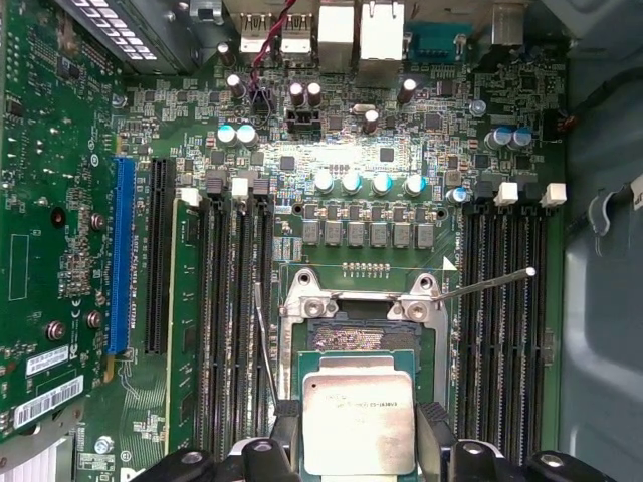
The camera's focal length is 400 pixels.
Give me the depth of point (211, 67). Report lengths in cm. 18.8 cm
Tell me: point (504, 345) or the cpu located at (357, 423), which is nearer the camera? the cpu located at (357, 423)
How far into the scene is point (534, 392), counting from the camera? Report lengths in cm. 17.8 cm
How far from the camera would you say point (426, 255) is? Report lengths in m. 0.183 m
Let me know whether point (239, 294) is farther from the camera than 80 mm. yes
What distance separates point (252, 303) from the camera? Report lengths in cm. 18.4 cm
